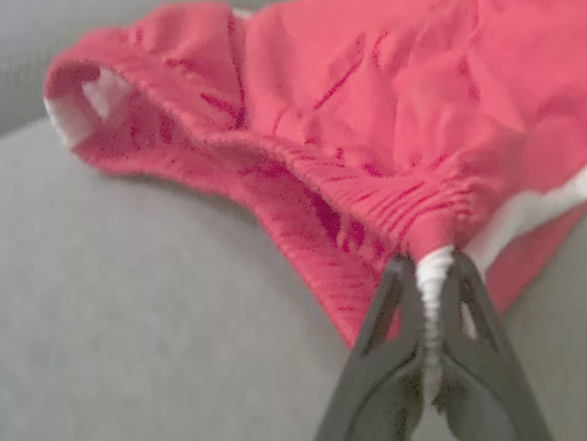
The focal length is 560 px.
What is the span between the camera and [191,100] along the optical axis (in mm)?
196

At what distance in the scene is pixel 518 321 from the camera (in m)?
0.155

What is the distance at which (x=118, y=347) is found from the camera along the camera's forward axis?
6.89 inches

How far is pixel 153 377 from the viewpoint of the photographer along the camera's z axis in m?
0.165

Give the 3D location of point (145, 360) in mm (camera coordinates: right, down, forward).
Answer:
(-40, 39, 170)

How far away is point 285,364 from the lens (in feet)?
0.522

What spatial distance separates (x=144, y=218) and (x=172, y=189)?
17 millimetres

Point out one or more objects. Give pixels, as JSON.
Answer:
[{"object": "garment", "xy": [404, 93]}]

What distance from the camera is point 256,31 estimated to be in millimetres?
225

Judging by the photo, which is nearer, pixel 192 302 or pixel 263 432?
pixel 263 432

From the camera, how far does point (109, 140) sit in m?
0.236

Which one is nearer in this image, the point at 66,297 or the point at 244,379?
the point at 244,379

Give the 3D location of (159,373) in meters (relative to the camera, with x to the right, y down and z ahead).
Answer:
(-0.035, 0.042, 0.165)

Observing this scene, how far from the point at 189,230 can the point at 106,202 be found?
0.041 meters

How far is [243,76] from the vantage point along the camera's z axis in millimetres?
215

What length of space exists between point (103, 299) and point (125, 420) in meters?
0.046

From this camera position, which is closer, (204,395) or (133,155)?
(204,395)

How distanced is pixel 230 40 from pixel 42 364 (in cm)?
12.6
